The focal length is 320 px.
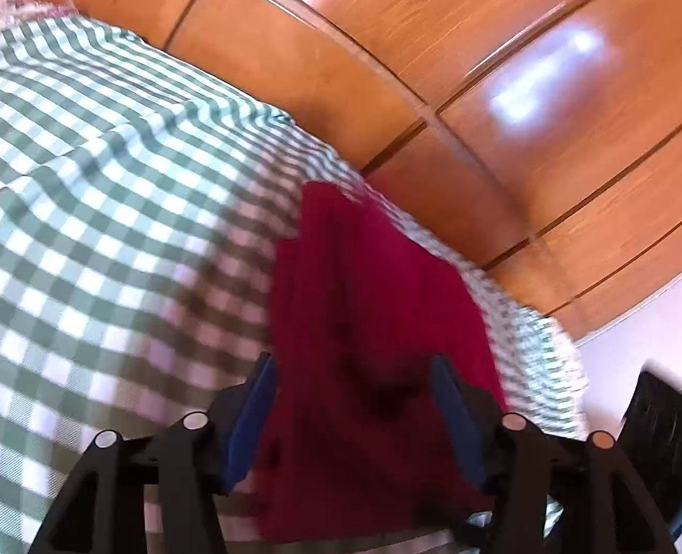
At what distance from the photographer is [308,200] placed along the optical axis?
0.291 metres

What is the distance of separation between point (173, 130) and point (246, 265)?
0.462ft

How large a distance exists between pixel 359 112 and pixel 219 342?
0.402 metres

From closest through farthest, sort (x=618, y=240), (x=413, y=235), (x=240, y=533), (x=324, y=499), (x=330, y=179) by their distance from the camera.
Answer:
1. (x=240, y=533)
2. (x=324, y=499)
3. (x=330, y=179)
4. (x=413, y=235)
5. (x=618, y=240)

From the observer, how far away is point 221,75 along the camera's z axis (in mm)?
389

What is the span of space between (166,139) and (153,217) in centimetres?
8.2

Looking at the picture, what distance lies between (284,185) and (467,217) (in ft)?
1.415

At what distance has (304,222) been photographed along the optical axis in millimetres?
275

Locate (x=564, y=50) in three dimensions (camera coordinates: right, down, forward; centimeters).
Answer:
(34.6, -36.0, 32.0)

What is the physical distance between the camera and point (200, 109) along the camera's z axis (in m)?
0.258

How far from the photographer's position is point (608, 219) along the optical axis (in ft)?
1.902

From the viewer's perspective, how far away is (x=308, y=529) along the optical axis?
137 millimetres

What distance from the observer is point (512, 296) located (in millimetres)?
810

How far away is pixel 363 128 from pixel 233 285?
1.183 ft

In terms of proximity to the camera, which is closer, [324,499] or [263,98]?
[324,499]

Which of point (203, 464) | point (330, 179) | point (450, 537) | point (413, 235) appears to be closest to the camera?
point (203, 464)

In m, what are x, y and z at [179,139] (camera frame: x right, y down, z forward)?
(-0.140, -0.118, 0.236)

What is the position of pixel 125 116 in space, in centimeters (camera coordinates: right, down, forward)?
(-18.0, -13.4, 20.0)

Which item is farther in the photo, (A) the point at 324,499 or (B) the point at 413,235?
(B) the point at 413,235

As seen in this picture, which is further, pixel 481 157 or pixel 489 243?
pixel 489 243

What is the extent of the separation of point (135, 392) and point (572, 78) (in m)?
0.656

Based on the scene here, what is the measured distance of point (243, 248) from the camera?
0.779ft

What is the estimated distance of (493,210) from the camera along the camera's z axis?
0.587m
